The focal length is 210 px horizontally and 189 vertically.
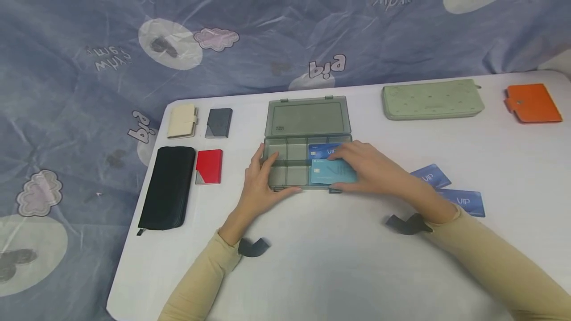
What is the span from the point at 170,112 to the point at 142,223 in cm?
34.1

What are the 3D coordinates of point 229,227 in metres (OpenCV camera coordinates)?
(-0.098, 0.145, 0.412)

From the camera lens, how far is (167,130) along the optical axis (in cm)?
58.9

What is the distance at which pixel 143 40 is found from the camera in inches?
17.77

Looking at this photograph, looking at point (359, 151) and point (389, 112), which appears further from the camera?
point (389, 112)

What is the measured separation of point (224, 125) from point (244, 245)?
33.7 centimetres

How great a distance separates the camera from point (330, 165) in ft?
1.343

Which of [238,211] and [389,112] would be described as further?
[389,112]

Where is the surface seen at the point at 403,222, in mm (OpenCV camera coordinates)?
(221, 123, 376)

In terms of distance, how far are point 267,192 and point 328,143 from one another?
0.192 metres

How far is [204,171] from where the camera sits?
0.518 meters

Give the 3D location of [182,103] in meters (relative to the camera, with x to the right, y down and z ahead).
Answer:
(-0.285, -0.185, 0.616)

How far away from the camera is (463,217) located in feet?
0.995

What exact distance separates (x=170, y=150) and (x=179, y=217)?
198 millimetres

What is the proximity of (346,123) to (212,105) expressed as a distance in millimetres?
371

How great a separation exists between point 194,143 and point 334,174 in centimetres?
38.1

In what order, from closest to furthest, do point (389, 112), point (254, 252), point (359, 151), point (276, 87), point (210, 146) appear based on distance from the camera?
point (359, 151), point (254, 252), point (389, 112), point (210, 146), point (276, 87)

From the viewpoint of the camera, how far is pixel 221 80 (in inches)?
23.11

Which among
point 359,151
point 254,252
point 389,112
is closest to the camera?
point 359,151

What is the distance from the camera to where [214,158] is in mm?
531

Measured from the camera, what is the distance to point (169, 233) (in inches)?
19.00

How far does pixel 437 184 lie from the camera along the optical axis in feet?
1.393

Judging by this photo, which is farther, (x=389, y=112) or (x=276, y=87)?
(x=276, y=87)
